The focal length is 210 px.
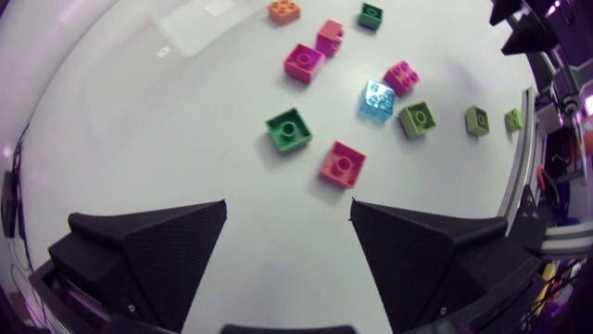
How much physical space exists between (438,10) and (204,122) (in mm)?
464

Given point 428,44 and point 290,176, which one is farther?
point 428,44

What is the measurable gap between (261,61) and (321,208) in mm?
171

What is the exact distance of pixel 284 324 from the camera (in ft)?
0.52

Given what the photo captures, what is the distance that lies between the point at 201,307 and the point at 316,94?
0.854 ft

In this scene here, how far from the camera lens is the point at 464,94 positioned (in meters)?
0.22

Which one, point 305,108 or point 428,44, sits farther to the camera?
point 428,44

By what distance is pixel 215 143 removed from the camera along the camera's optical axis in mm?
204

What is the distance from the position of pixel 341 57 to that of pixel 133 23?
1.253ft

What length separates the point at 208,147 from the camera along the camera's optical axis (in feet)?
0.67

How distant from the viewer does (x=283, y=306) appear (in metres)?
0.16

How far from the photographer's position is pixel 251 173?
0.643 ft

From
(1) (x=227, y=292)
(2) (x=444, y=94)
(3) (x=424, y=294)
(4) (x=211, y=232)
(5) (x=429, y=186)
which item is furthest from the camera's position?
(2) (x=444, y=94)

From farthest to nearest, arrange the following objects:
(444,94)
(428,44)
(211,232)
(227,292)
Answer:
(428,44)
(444,94)
(227,292)
(211,232)

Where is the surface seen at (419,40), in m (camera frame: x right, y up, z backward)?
(0.198, 0.167, -0.238)

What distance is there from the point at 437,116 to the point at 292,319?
282 mm

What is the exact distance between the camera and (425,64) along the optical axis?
8.95 inches

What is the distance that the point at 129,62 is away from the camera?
0.24 m

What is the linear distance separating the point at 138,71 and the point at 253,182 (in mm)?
235

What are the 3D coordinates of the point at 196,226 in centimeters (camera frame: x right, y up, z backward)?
(-3.7, -3.1, -7.6)

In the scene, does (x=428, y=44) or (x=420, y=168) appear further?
(x=428, y=44)

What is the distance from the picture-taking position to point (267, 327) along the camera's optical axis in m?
0.16

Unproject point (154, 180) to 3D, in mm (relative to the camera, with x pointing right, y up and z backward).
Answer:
(-146, -32, -195)
